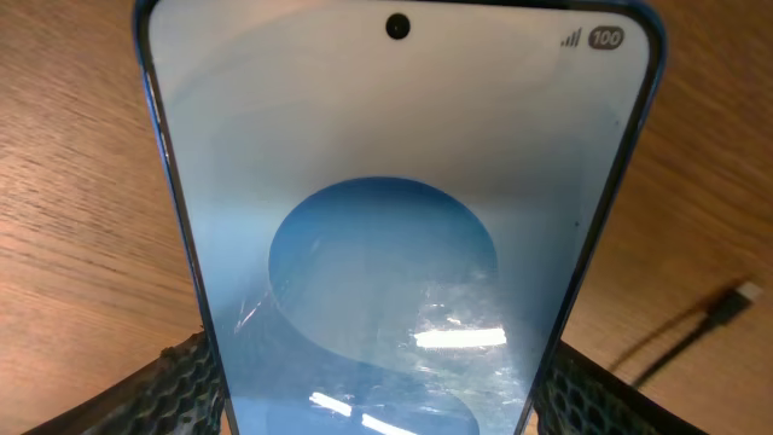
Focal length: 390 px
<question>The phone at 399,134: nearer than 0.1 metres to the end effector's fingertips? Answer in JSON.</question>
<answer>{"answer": true}</answer>
